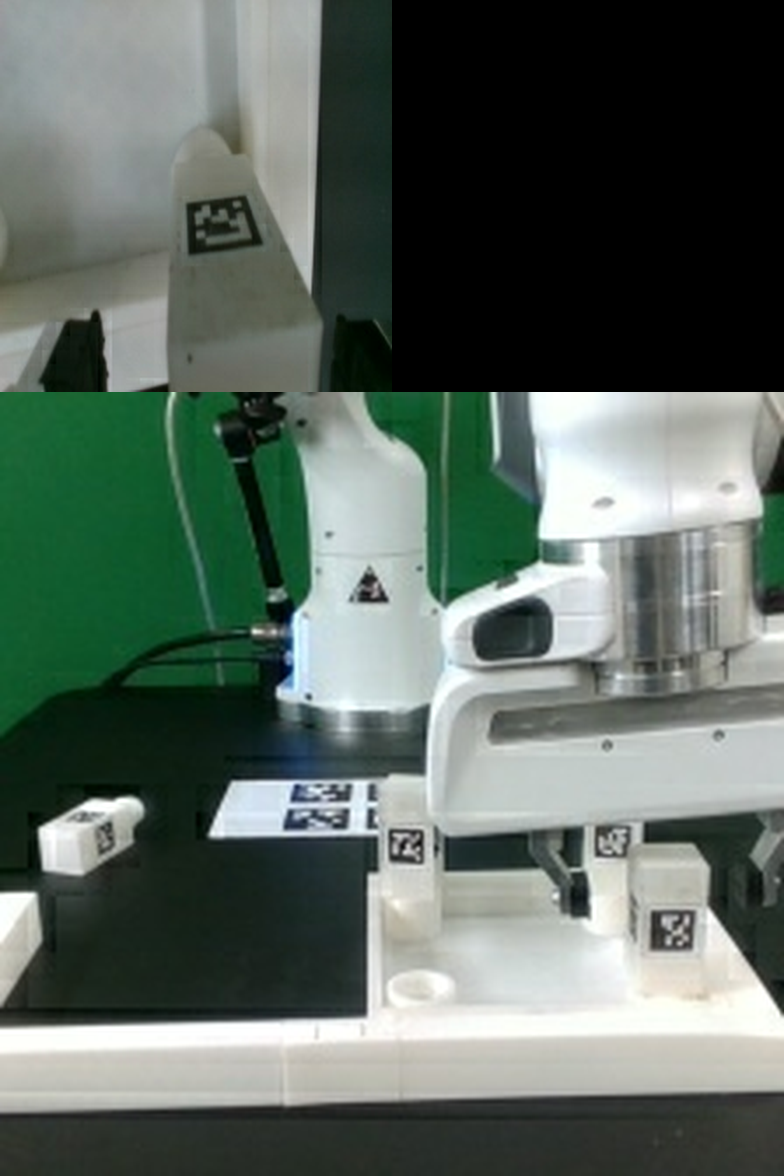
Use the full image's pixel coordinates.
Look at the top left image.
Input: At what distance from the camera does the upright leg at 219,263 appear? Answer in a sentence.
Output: In this image, the depth of the upright leg at 219,263 is roughly 0.070 m.
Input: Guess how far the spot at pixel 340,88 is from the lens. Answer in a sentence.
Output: As far as I can tell, the spot at pixel 340,88 is 0.142 m from the camera.
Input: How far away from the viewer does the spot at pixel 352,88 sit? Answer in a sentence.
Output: The distance between the camera and the spot at pixel 352,88 comes out to 0.142 m.
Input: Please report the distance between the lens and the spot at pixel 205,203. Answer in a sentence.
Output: Relative to the camera, the spot at pixel 205,203 sits at a depth of 0.090 m.
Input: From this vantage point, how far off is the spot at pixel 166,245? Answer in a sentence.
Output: Seen from the camera, the spot at pixel 166,245 lies at a depth of 0.147 m.
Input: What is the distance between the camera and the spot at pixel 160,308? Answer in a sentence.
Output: The picture puts the spot at pixel 160,308 at a depth of 0.127 m.
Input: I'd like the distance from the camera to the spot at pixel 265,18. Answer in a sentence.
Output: The camera depth at the spot at pixel 265,18 is 0.104 m.
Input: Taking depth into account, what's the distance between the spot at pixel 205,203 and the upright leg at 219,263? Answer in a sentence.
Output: Measured point to point, the spot at pixel 205,203 and the upright leg at 219,263 are 0.022 m apart.
